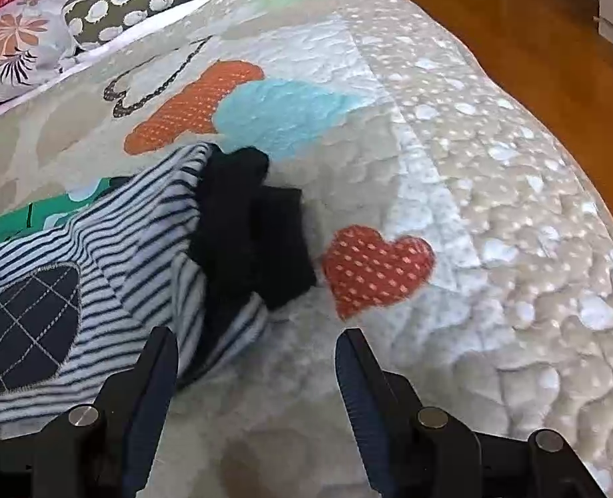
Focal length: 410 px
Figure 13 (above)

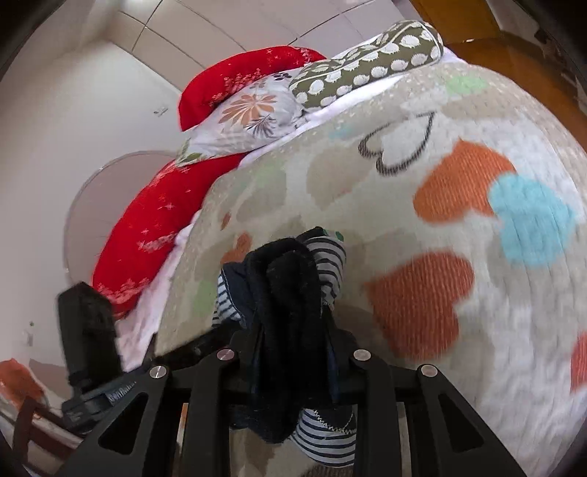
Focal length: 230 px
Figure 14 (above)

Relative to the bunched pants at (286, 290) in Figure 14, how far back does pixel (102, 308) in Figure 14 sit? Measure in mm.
Around 42 millimeters, I think.

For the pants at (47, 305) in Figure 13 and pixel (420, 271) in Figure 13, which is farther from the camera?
The pants at (47, 305) in Figure 13.

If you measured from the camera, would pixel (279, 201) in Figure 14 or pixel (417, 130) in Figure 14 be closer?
That's pixel (417, 130) in Figure 14.

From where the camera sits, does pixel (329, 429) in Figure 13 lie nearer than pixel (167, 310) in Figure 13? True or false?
true

